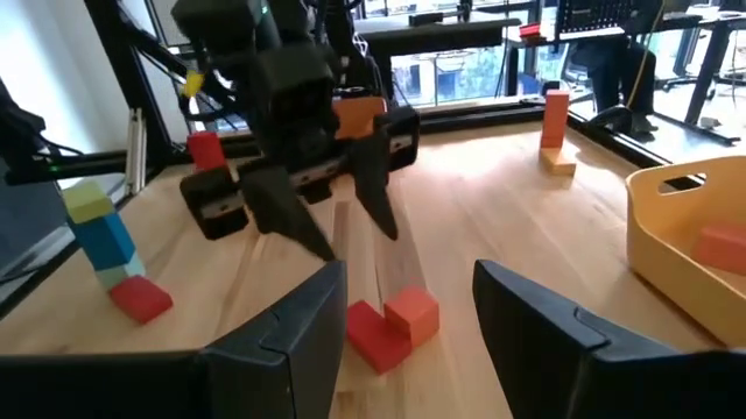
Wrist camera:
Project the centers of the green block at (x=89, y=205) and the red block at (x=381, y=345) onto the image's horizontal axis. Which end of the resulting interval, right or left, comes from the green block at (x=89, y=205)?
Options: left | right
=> left
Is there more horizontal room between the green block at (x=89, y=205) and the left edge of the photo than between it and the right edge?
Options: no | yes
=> no
